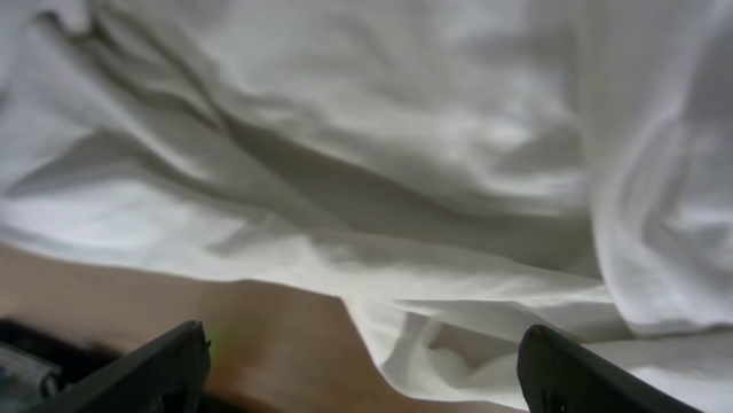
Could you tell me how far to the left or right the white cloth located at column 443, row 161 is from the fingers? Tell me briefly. Something like 2.7cm to the right.
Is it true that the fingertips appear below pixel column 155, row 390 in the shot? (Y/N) N.
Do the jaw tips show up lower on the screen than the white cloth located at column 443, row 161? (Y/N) Y.
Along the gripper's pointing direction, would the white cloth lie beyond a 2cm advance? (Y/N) Y
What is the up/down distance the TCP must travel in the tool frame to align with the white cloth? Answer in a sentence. Moving 3.2cm up aligns it.
